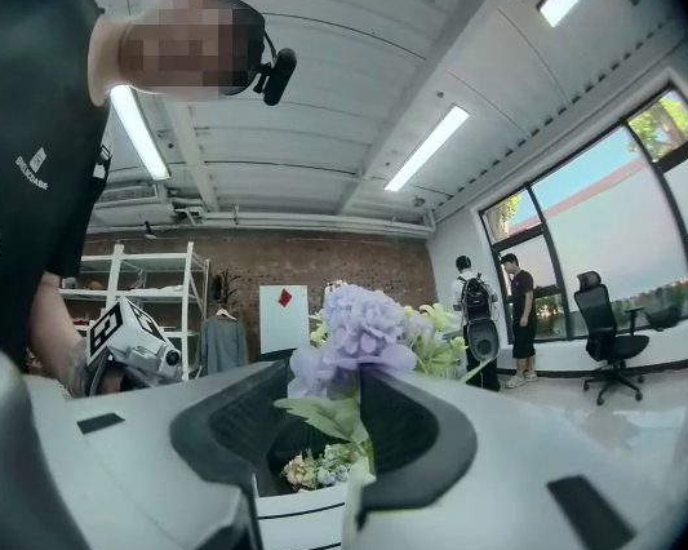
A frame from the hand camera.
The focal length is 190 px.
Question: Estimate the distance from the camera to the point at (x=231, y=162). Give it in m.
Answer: 1.81

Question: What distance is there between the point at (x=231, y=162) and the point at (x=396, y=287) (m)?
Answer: 3.02

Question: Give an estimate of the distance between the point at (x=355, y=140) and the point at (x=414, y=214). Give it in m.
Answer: 2.14

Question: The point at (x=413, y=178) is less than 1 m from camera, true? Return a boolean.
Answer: false

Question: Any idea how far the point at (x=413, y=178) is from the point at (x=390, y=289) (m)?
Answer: 1.75

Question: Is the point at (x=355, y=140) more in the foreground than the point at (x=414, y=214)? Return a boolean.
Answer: true

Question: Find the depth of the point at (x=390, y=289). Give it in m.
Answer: 3.23

